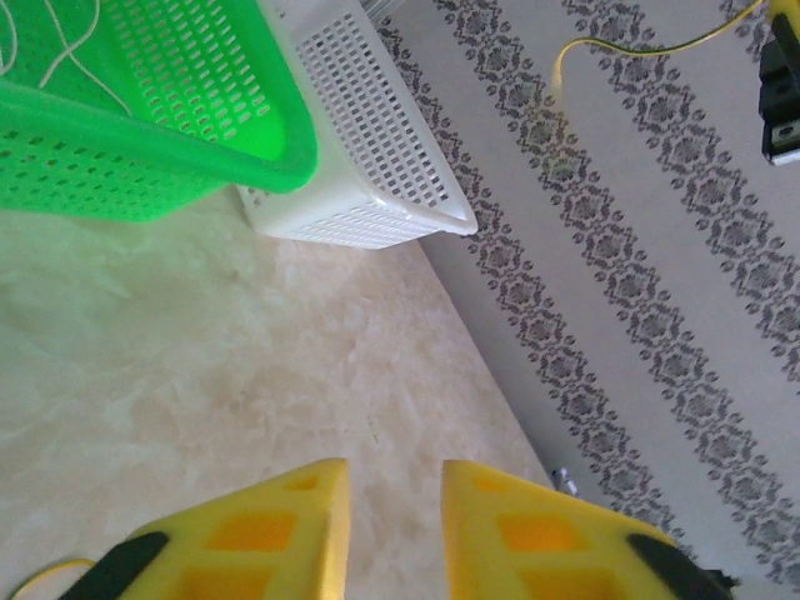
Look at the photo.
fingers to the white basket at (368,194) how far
220 millimetres

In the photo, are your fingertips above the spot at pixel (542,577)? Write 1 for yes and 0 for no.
1

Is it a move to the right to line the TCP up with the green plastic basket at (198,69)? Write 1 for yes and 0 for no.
0

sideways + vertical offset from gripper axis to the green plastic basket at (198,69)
left by 118 millimetres, then up by 70 millimetres

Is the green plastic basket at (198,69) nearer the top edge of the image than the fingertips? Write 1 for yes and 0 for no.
1

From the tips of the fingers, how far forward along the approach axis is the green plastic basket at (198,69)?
253 millimetres

